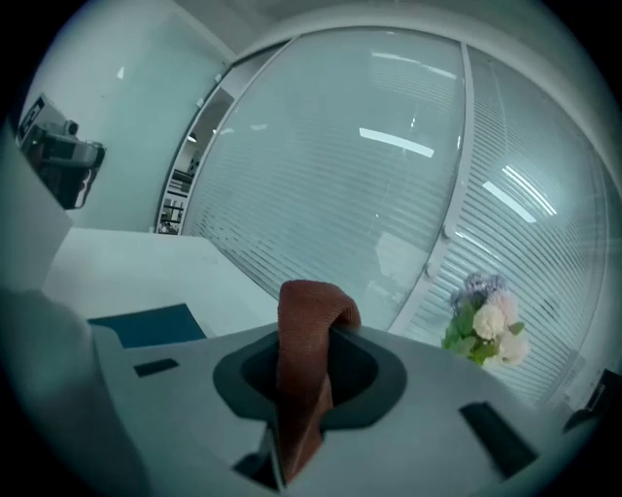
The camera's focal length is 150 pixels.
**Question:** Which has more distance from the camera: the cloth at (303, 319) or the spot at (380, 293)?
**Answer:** the spot at (380, 293)

